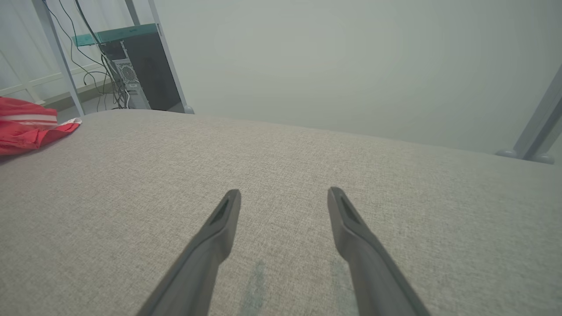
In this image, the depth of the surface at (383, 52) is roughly 0.442 meters.
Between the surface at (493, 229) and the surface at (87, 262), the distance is 0.281 meters.
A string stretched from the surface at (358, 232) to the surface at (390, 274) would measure 0.017 meters.
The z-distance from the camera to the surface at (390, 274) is 0.063 meters.
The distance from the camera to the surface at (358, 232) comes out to 0.077 meters.
